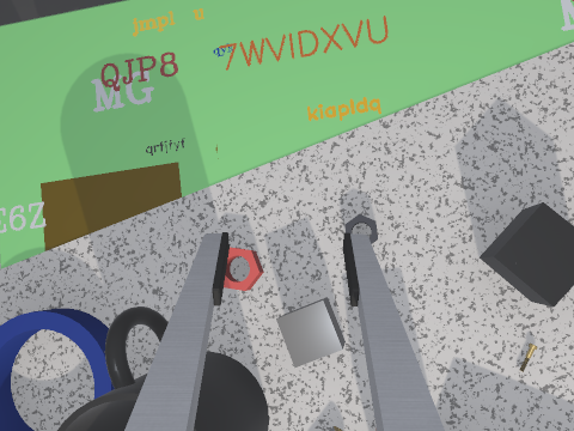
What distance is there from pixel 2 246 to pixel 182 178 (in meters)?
0.140

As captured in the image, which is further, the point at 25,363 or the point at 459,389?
the point at 25,363

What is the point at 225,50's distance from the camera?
0.356 meters

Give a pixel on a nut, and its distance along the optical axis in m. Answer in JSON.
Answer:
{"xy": [364, 220], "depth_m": 0.320}

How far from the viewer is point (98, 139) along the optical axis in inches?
14.40

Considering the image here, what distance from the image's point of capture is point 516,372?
307mm

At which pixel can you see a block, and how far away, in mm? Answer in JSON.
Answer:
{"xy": [311, 332], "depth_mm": 299}

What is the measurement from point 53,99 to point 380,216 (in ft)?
0.812

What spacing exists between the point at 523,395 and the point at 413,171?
5.86 inches

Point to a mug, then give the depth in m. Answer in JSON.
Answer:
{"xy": [219, 398], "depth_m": 0.267}

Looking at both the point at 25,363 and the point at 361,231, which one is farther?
the point at 25,363

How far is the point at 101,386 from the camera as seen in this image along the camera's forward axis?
0.323 meters

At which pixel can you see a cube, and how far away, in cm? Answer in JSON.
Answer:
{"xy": [542, 254], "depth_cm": 27.4}

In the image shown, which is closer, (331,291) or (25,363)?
(331,291)

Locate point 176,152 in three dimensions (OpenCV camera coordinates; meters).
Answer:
(-0.076, -0.043, 0.356)

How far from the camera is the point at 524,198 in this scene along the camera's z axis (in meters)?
0.315

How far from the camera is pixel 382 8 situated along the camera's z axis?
34.1cm

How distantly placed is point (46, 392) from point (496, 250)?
0.306 m

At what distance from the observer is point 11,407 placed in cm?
35.3

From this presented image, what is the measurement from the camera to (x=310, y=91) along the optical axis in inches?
13.55

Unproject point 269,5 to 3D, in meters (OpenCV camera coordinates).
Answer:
(-0.012, -0.144, 0.354)

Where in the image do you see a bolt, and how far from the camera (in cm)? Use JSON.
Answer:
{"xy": [527, 357], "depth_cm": 30.4}
